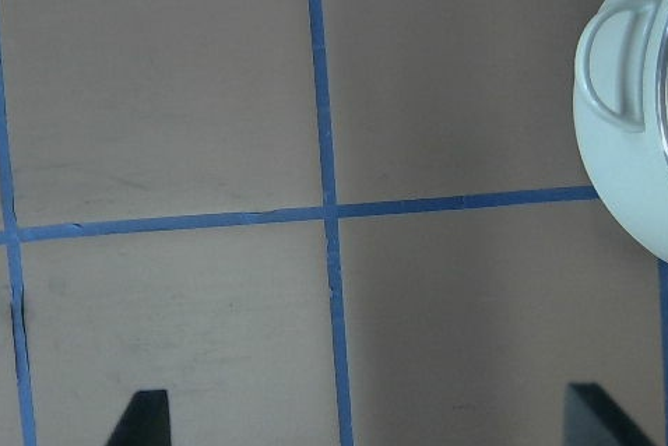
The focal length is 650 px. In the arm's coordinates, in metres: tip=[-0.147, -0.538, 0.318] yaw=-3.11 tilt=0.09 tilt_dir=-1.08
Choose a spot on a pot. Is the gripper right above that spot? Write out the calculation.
Pot: pixel (665, 49)
Where the gripper would land: (346, 237)
Error right in the image ≈ 0.165 m
Error up in the image ≈ 0.114 m
Image right, in the arm's axes = (cos(yaw), sin(yaw)) = (cos(-3.11), sin(-3.11)) = (-1.000, -0.032)
Image up, in the arm's axes = (-sin(yaw), cos(yaw)) = (0.032, -1.000)
Move = error right × image right + error up × image up = 0.165 × (-1.000, -0.032) + 0.114 × (0.032, -1.000) = (-0.161, -0.119) m
Goal = tip + move = (-0.147, -0.538) + (-0.161, -0.119) = (-0.308, -0.657) m
Length of the move = √((-0.161)² + (-0.119)²) = 0.200 m
Lined up (within 0.02 m)? 0.200 ≥ 0.02, so no
